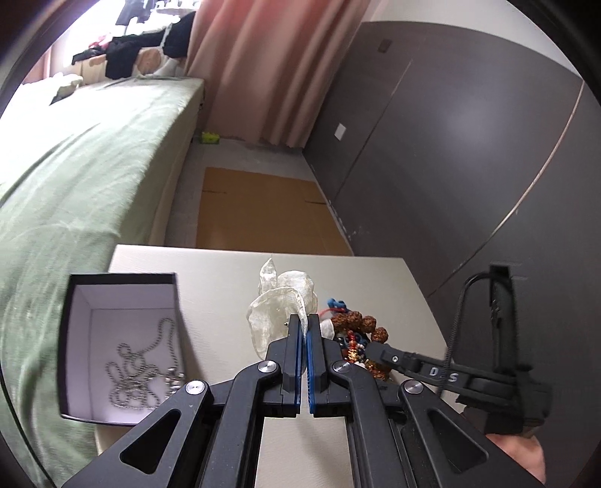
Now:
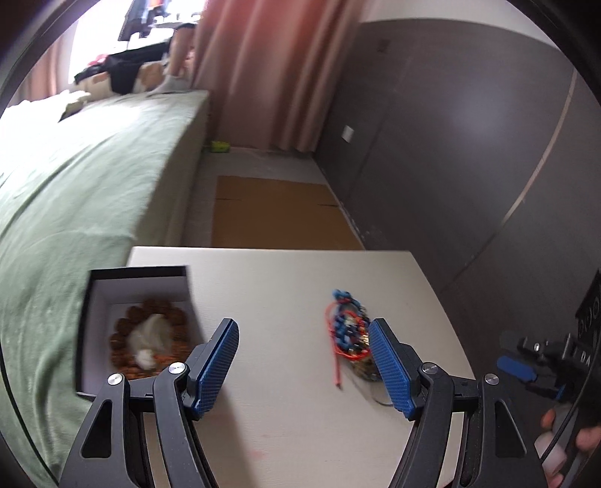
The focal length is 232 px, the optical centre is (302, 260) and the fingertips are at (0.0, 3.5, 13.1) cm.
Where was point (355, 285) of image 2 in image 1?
[347, 293]
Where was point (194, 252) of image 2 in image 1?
[180, 253]
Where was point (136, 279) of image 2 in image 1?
[121, 286]
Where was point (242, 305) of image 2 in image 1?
[229, 313]
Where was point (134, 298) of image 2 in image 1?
[118, 304]
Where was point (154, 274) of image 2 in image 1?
[140, 281]
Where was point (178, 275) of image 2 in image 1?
[165, 282]
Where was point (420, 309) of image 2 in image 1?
[413, 320]
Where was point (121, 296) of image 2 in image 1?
[104, 302]
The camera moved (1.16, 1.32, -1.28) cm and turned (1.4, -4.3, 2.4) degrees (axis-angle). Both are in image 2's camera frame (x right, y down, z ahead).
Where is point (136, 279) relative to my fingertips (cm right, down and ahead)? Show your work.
In image 1: (121, 286)
Lens distortion: too large to triangulate
Estimated depth ≈ 17.2 cm
Right of the camera ≈ -15.1 cm
Down from the camera ≈ 1.7 cm
From the fingertips = (right, down, depth) − fingertips = (-15.1, 1.7, 17.2) − (0.0, 3.5, 13.1) = (-15.1, -1.8, 4.1) cm
Between the fingers? no
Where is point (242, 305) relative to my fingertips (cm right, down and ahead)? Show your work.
In image 1: (229, 313)
Lens distortion: too large to triangulate
Estimated depth ≈ 24.2 cm
Right of the camera ≈ -6.5 cm
Down from the camera ≈ 4.8 cm
From the fingertips = (right, down, depth) − fingertips = (-6.5, 4.8, 24.2) − (0.0, 3.5, 13.1) = (-6.5, 1.3, 11.1) cm
Between the fingers? no
